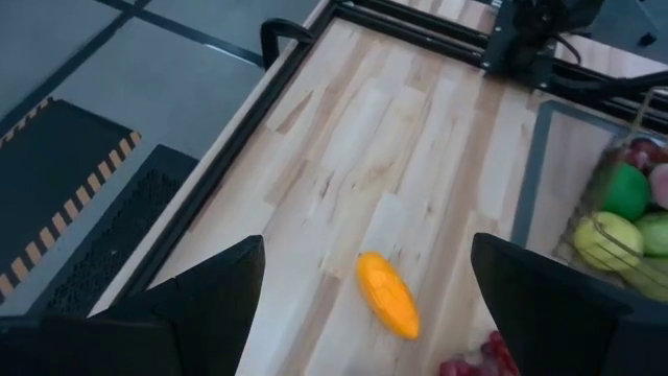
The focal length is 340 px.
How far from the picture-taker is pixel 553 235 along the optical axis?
506mm

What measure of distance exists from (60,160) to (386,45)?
154.9cm

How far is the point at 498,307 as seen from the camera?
0.093m

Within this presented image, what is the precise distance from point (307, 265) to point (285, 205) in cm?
9.6

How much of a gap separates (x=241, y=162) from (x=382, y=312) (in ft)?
0.998

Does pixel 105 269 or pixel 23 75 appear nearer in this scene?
pixel 105 269

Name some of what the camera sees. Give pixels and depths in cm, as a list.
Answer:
- orange pepper [386, 296]: 40.4 cm

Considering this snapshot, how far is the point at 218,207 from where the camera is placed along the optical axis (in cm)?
49.2

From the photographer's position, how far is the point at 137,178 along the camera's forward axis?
0.808 metres

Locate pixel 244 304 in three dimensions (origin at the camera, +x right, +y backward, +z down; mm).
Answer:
(-25, -90, 30)

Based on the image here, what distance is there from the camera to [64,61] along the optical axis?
173.6 cm

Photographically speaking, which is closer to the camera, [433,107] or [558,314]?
[558,314]

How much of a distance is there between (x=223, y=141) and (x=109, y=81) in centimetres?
159.8

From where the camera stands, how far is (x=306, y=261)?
46.6cm

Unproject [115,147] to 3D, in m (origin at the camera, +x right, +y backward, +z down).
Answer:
(-1.002, -1.513, -0.197)

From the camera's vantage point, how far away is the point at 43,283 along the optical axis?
4.050ft

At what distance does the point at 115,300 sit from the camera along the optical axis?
1.359 feet

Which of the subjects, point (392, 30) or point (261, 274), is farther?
point (392, 30)
